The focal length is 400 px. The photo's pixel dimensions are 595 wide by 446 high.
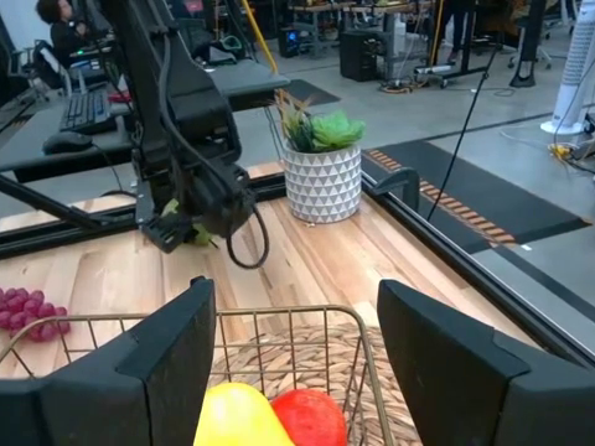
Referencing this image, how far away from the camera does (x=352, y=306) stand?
51.8 centimetres

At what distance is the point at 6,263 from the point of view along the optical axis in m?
0.644

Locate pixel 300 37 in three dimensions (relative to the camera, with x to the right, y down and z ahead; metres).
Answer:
(0.033, -2.535, 5.490)

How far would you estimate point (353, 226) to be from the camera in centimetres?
67.9

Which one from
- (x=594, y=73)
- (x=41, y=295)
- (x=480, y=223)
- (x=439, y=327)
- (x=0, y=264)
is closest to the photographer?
(x=439, y=327)

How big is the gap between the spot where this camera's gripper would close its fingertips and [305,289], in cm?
44.7

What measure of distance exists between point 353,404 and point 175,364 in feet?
1.184

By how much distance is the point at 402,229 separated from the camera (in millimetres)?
662

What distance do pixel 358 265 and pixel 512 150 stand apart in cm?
277.6

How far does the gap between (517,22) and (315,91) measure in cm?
232.8

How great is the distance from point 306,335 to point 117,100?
1.117 metres

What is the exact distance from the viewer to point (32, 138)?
109.5 cm

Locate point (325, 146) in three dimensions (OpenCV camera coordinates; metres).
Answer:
(0.043, -0.122, 0.646)

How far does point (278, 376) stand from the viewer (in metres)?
0.415

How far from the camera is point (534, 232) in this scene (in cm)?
202.2

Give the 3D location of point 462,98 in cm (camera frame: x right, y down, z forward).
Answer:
(163.9, -124.1, 411.4)

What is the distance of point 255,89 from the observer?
1.054 m

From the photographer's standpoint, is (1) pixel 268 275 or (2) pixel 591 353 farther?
(1) pixel 268 275

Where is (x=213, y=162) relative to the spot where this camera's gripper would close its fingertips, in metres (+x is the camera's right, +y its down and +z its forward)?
(-0.098, -0.087, 0.340)

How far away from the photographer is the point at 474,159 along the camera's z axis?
2836 millimetres

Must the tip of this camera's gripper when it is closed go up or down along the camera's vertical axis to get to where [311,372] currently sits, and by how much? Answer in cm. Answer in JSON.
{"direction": "down", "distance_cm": 13.7}

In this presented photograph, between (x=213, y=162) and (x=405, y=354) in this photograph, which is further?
(x=213, y=162)

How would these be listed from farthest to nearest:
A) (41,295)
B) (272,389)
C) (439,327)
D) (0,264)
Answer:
1. (0,264)
2. (41,295)
3. (272,389)
4. (439,327)

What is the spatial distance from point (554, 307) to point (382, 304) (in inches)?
69.84

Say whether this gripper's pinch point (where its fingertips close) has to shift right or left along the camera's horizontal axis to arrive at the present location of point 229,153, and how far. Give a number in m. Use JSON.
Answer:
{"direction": "left", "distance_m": 0.082}

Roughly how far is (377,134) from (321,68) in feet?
8.171
